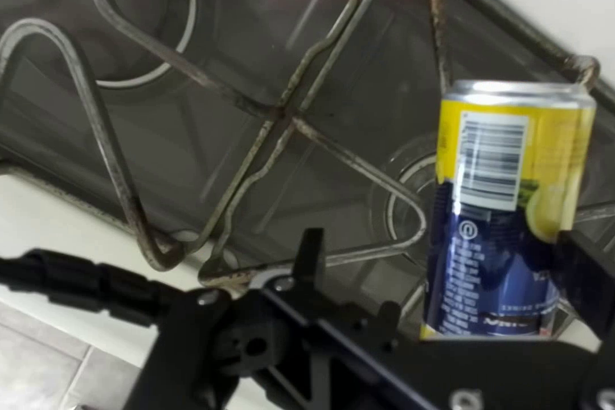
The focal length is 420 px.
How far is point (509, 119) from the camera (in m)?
0.15
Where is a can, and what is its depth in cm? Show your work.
Location: (514, 132)
Edges: (434, 204), (573, 216)
Apparent size = sqrt((573 - 434)**2 + (216 - 204)**2) = 140 px
True size ~ 5.3 cm
Depth = focal length * true size / apparent size = 420 * 5.3 / 140 = 15.9 cm
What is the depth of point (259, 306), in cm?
11.3
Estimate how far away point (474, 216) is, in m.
0.16
